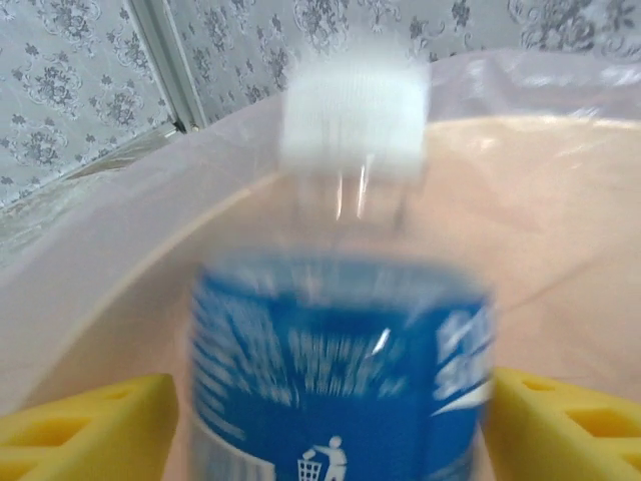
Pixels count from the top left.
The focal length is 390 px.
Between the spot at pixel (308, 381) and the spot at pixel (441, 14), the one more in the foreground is the spot at pixel (308, 381).
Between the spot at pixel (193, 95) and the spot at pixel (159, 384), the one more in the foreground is the spot at pixel (159, 384).
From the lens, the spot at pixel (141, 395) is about 8 cm away.
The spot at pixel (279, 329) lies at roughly 8 cm from the camera.
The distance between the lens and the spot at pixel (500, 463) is 8 cm.
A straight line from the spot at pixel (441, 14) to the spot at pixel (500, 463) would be 22 cm long.
